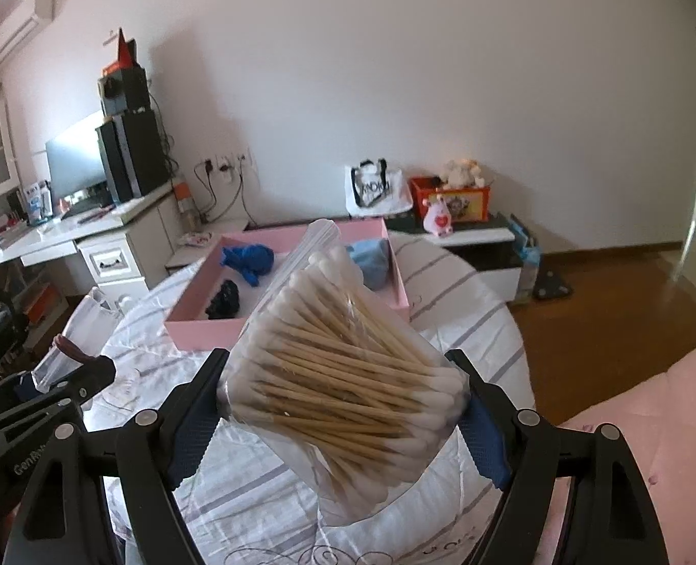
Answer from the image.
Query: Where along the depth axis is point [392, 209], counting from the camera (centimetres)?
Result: around 139.8 centimetres
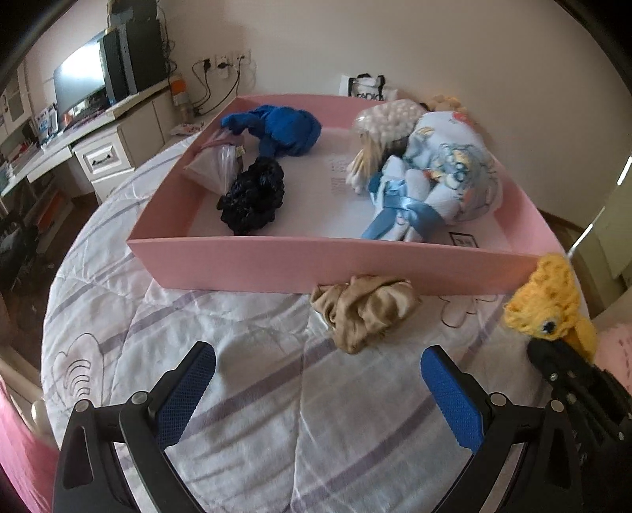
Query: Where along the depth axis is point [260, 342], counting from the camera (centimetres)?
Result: around 13.5 centimetres
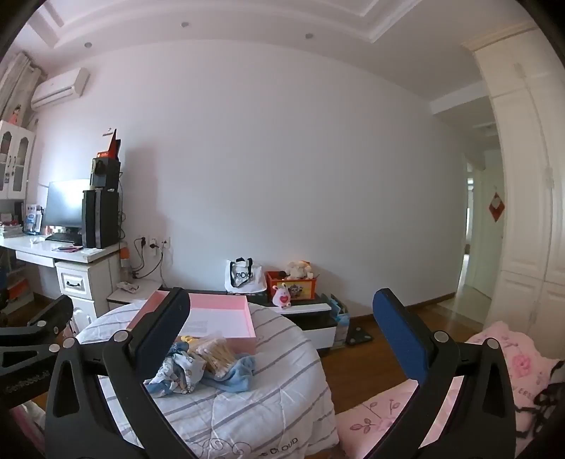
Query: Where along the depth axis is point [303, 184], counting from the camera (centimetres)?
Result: around 175.5 centimetres
